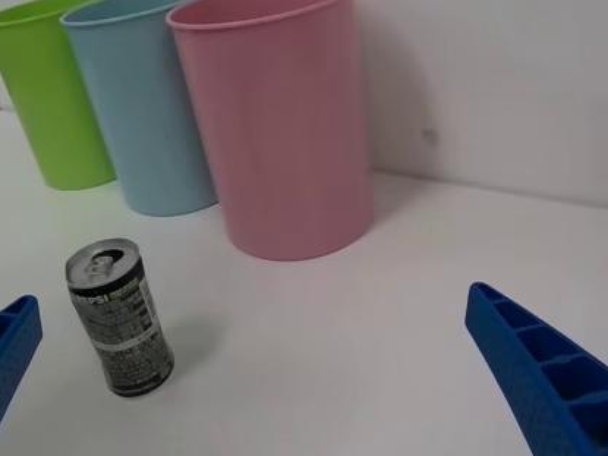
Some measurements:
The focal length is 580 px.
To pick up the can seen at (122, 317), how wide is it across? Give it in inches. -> The can seen at (122, 317): about 1.9in.
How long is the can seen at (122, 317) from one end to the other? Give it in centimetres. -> 11.2cm or so.
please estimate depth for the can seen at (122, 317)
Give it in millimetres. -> The depth is 380mm.
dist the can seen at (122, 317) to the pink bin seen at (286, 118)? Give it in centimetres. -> I'd say 19.5cm.
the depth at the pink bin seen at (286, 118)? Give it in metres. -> I'd say 0.462m.
